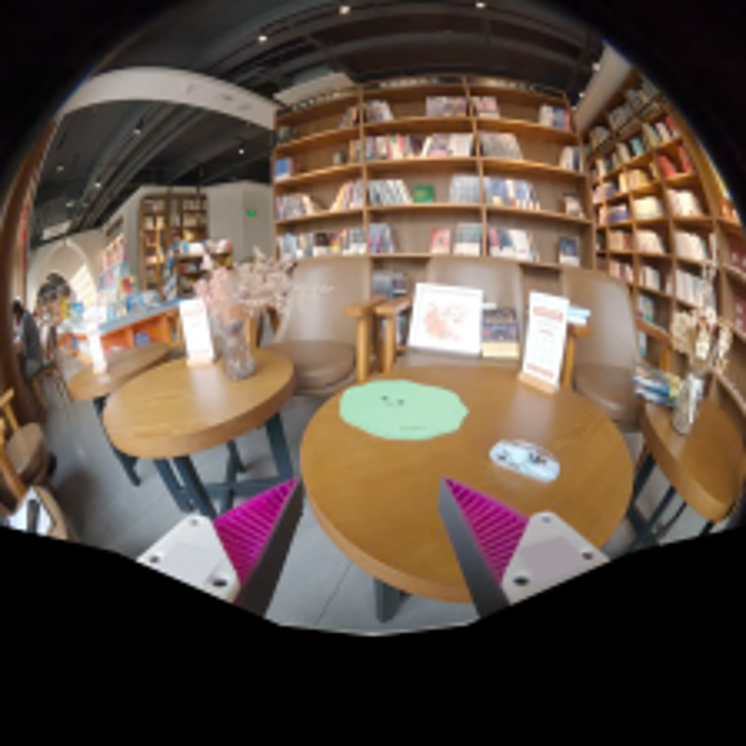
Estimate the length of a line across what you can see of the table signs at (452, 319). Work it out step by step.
Physical span ≈ 30.0 cm
Opposite edges: (410, 315), (480, 323)
Span in pixels = √((480 - 410)² + (323 - 315)²) = 70 px
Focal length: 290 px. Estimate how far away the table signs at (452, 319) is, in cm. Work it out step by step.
Distance from the camera = focal length × physical span / span in pixels = 290 × 30.0 / 70 = 124.3 cm
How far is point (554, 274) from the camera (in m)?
1.96
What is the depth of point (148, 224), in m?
3.39
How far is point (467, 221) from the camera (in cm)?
203.2
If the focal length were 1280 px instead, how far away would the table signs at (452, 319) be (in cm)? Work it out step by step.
Distance from the camera = focal length × physical span / span in pixels = 1280 × 30.0 / 70 = 548.6 cm
